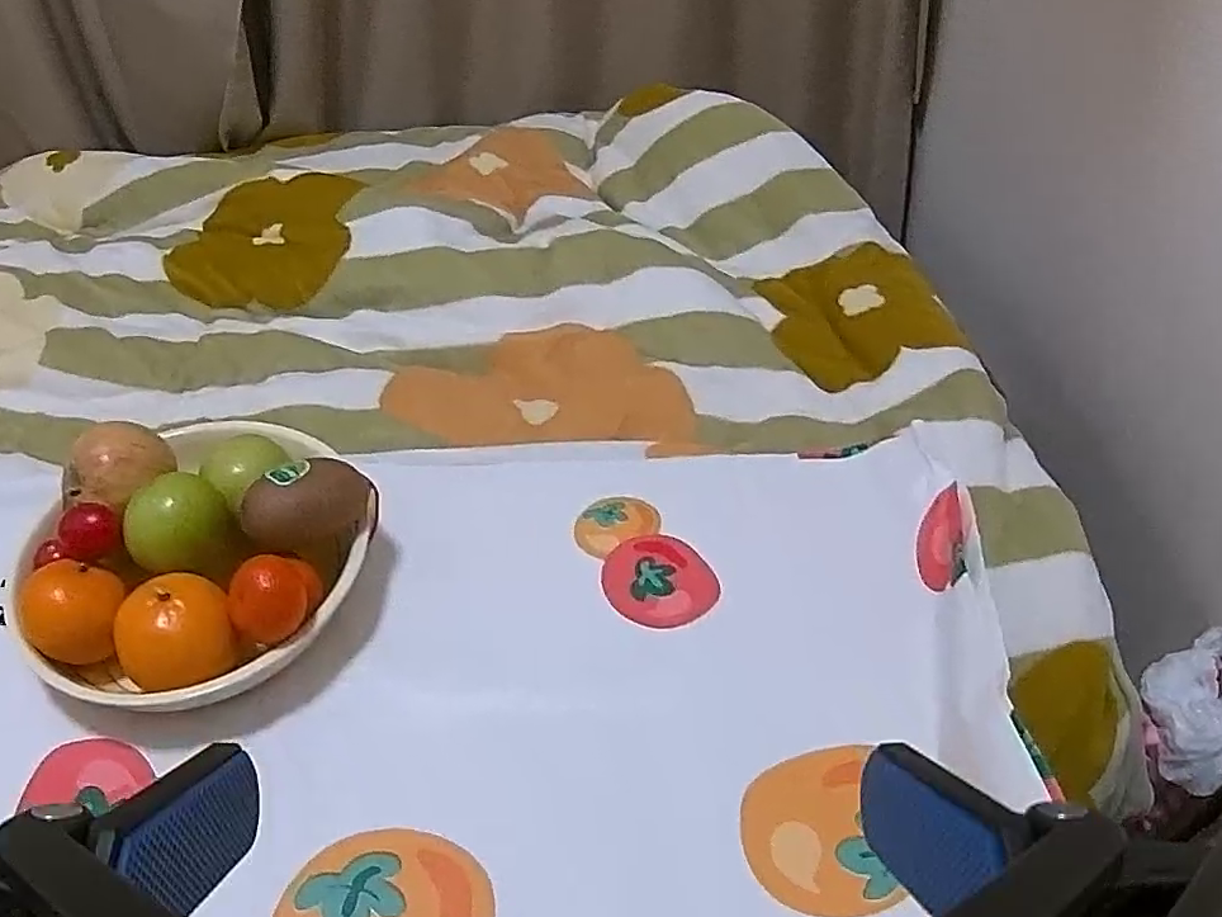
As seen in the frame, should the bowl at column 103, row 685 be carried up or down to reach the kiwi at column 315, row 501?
Up.
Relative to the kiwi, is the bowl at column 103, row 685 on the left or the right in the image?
Left.
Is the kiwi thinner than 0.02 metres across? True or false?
False.
